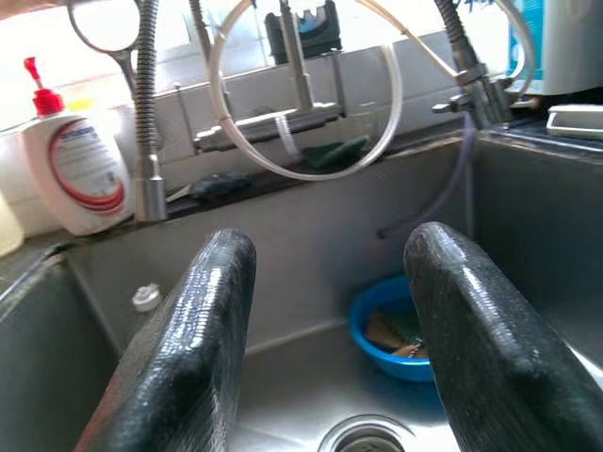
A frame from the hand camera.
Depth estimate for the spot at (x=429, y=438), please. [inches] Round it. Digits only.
15

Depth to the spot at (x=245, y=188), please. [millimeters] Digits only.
450

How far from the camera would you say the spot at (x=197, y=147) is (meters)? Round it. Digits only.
0.44

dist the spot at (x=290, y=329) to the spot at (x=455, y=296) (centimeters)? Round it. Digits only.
47

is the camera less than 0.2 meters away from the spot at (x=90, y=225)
no

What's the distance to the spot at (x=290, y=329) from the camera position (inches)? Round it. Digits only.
21

